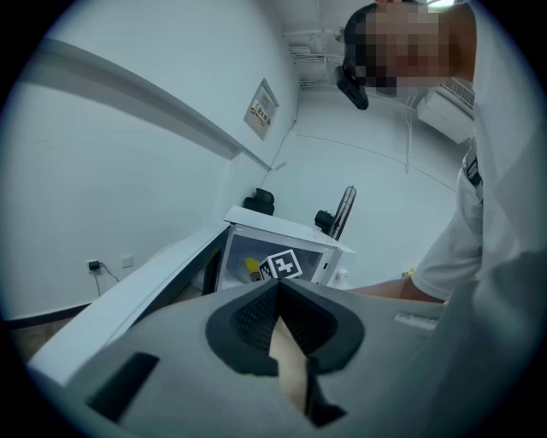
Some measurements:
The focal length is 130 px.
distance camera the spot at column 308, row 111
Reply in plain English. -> From the lens, the spot at column 308, row 111 is about 1.61 m away.
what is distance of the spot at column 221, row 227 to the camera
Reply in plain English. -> The depth of the spot at column 221, row 227 is 0.24 m.
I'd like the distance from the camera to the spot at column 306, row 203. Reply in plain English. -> The distance from the camera to the spot at column 306, row 203 is 1.66 m.
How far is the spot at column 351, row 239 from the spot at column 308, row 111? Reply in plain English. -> The estimated distance from the spot at column 308, row 111 to the spot at column 351, row 239 is 1.93 m.
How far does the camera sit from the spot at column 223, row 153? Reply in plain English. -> The depth of the spot at column 223, row 153 is 1.10 m.
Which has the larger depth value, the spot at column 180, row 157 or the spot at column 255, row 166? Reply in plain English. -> Of the spot at column 180, row 157 and the spot at column 255, row 166, the camera is farther from the spot at column 255, row 166.
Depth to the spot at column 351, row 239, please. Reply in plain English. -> The spot at column 351, row 239 sits 1.46 m from the camera.
